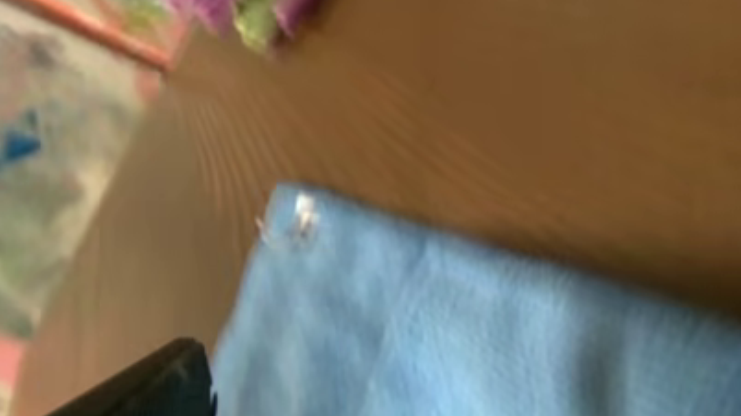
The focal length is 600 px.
Operator: How far ahead, along the approach direction, is the blue cloth at (x=439, y=370) from the gripper fingers?
Robot: 6.9cm forward.
Operator: What is the lateral distance, with direction, from the gripper tips to the blue cloth at (x=439, y=370)?
Robot: Roughly 0.3cm left.
